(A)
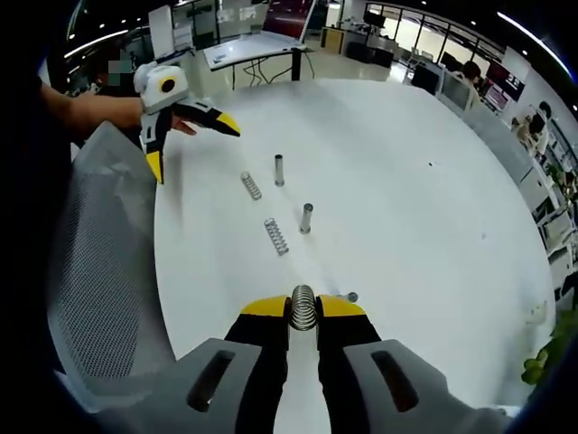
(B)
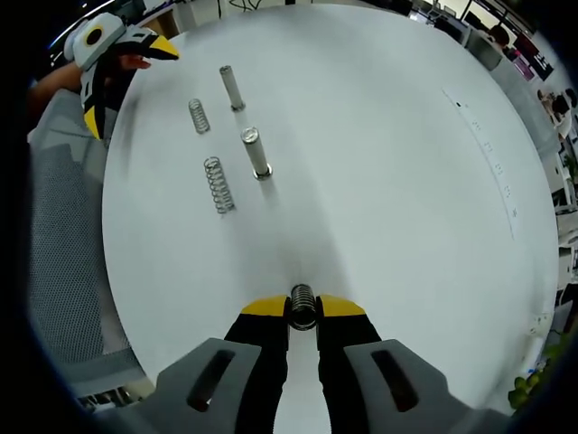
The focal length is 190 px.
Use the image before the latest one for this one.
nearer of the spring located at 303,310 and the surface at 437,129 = the spring located at 303,310
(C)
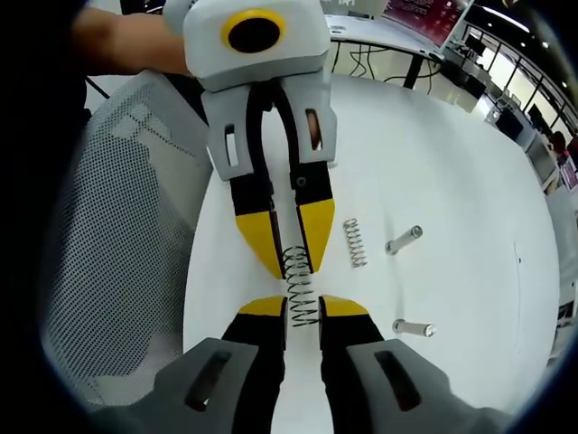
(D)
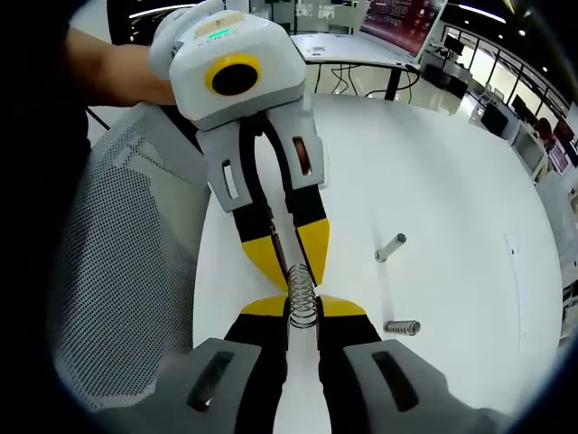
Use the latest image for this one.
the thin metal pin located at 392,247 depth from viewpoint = 0.178 m
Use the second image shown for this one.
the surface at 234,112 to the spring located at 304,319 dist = 0.203 m
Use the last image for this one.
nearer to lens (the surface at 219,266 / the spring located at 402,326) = the spring located at 402,326
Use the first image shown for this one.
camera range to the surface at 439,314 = 0.200 m
